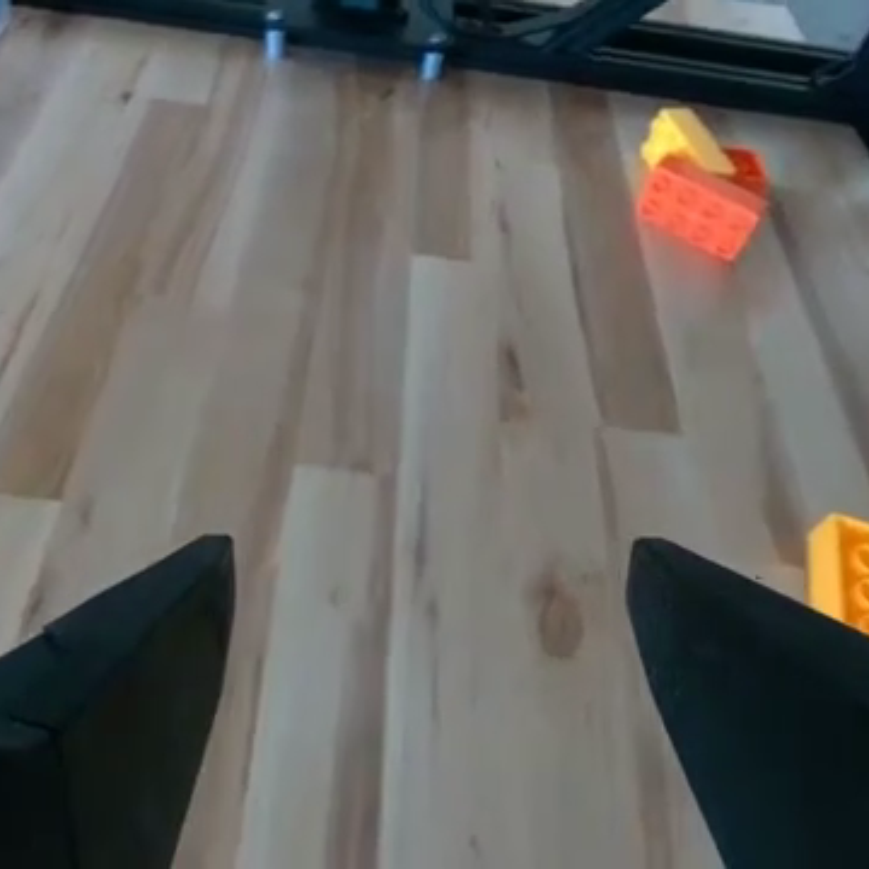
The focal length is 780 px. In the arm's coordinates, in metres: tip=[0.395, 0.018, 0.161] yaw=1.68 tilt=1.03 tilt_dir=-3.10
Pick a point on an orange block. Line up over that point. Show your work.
Orange block: pixel (865, 595)
Going straight down, the gripper lands at: (353, 850)
Gap right in the image ≈ 0.199 m
Gap up in the image ≈ 0.090 m
Image right, in the arm's axes = (cos(yaw), sin(yaw)) = (cos(1.68), sin(1.68)) = (-0.109, 0.994)
Image up, in the arm's axes = (-sin(yaw), cos(yaw)) = (-0.994, -0.109)
Move = gap right × image right + gap up × image up = 0.199 × (-0.109, 0.994) + 0.090 × (-0.994, -0.109) = (-0.111, 0.188) m
Target = tip + move = (0.395, 0.018) + (-0.111, 0.188) = (0.284, 0.206) m
Distance to move = √((-0.111)² + 0.188²) = 0.218 m
Lined up before moving (within 0.02 m)? 0.218 ≥ 0.02, so no
